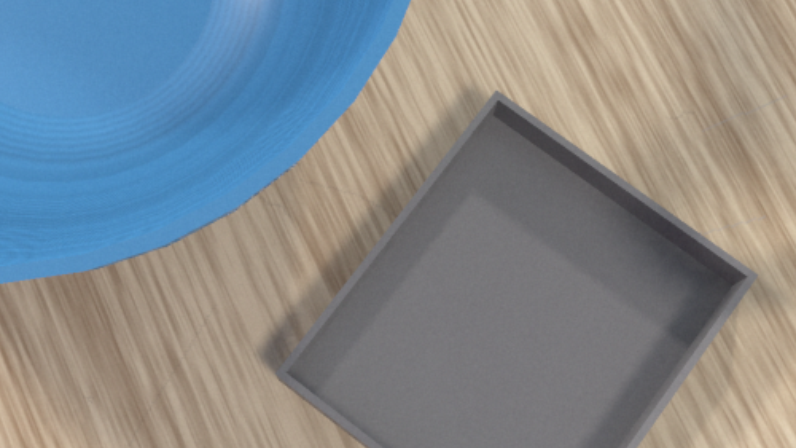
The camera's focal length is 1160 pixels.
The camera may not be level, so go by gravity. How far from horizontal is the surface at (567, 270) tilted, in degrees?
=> 0
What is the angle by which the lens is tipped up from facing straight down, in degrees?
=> 14
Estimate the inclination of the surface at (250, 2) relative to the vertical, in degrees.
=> 79
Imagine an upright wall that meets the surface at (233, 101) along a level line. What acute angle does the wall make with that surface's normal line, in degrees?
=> 37
